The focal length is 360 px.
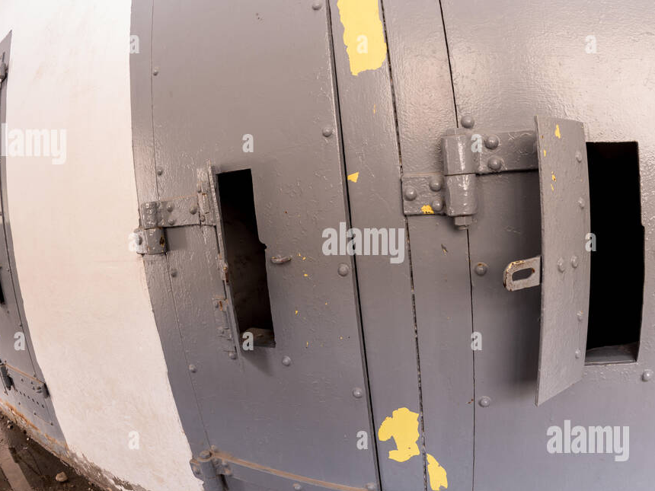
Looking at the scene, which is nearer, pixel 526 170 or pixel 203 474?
pixel 526 170

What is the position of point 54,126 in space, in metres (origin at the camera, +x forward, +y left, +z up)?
(2.07, 1.37, 0.59)

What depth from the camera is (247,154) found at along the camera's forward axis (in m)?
1.33

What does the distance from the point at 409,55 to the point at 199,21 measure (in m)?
0.83

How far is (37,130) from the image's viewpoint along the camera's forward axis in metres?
2.20

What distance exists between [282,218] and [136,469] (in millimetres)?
1831

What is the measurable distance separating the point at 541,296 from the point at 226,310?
41.4 inches

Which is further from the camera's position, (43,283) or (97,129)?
(43,283)

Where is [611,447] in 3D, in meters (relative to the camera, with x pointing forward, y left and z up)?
(1.07, -0.97, -0.69)

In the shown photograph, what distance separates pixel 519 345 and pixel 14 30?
350 centimetres

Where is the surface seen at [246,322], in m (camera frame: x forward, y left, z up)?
(1.56, 0.34, -0.34)

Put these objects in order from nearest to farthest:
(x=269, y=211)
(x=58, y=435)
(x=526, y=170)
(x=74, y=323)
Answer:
(x=526, y=170) → (x=269, y=211) → (x=74, y=323) → (x=58, y=435)

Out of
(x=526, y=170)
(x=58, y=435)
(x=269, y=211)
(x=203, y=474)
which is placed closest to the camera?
(x=526, y=170)

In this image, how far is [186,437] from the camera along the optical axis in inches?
67.7

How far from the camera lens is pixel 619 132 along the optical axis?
1027mm

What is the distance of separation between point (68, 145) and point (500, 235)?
2045mm

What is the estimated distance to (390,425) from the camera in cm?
121

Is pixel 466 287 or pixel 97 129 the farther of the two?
pixel 97 129

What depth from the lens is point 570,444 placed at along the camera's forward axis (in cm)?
108

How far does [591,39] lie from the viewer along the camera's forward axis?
1.07 m

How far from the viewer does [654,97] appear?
3.38ft

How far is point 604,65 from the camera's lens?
3.46ft

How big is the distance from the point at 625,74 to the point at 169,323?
1889 millimetres
